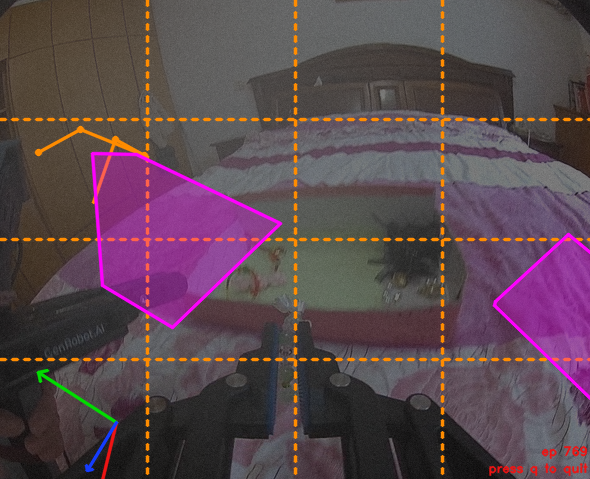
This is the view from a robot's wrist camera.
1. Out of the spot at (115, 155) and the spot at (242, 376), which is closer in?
spot at (242, 376)
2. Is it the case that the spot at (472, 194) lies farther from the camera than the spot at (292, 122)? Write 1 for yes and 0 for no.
0
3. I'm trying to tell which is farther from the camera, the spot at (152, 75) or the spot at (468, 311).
spot at (152, 75)
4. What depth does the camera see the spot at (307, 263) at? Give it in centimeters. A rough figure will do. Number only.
33
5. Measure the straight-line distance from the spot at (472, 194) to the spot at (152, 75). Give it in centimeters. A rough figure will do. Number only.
258
